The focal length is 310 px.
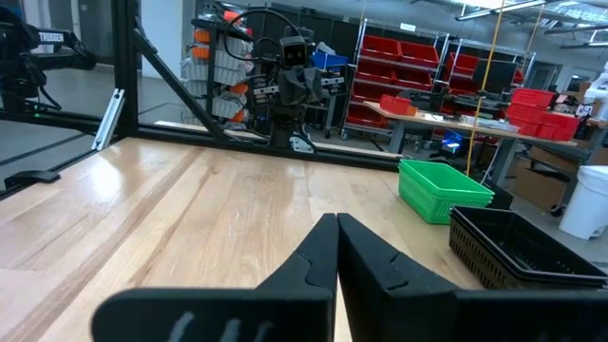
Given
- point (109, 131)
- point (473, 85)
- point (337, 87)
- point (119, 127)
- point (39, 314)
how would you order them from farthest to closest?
point (473, 85), point (119, 127), point (109, 131), point (337, 87), point (39, 314)

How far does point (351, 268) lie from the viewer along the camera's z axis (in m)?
0.081

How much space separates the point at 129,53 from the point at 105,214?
0.409 meters

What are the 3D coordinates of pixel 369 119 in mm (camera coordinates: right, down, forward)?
(994, -859, 4854)

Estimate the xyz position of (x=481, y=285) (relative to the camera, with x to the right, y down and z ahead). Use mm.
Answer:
(224, 143, 391)

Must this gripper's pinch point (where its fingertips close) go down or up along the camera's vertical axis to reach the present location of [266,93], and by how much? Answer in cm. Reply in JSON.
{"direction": "up", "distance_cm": 16.9}

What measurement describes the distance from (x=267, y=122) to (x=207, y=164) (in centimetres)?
20.5

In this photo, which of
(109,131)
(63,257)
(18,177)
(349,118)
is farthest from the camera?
(349,118)

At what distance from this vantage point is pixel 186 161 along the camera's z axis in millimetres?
628

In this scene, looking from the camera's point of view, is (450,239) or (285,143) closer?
(450,239)

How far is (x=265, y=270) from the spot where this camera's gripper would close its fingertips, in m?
0.268

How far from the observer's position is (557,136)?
2.648 m

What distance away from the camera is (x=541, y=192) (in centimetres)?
331.9

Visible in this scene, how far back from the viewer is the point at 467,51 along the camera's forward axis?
432.4 cm

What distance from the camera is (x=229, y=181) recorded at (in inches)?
22.25

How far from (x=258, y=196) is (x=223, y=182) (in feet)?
0.250

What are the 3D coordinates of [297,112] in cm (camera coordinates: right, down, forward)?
(-1.9, -14.3, 72.3)

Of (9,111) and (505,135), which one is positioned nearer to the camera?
(9,111)

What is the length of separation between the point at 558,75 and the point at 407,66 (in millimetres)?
2263

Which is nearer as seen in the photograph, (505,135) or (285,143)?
(285,143)

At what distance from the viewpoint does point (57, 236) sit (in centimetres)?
34.8

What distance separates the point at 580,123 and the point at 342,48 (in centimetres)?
282.5

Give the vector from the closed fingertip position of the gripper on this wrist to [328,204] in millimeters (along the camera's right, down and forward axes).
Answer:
(29, 36, 433)

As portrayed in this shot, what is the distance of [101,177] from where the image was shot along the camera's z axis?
0.501 meters

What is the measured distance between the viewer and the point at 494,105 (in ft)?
10.529

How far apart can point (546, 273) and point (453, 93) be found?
3.955 m

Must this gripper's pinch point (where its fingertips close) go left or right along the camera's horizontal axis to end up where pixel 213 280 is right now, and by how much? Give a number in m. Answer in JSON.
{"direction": "left", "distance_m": 0.108}
